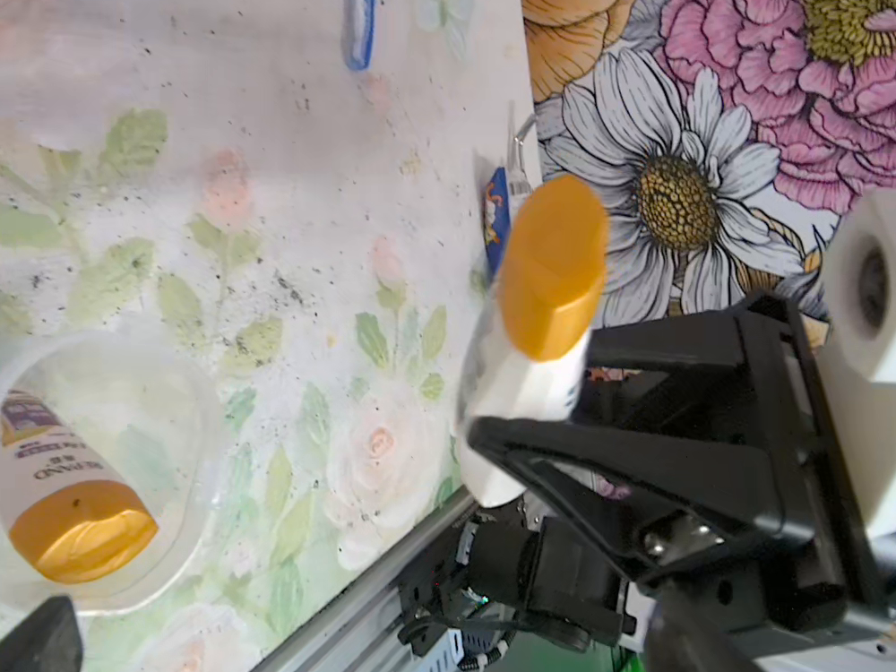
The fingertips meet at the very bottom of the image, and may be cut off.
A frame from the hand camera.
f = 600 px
Say how the jaws should travel, in their own frame, to arrive at the yellow cap at pixel (x=559, y=236). -> 1.8 in right, 1.4 in up, 2.8 in forward
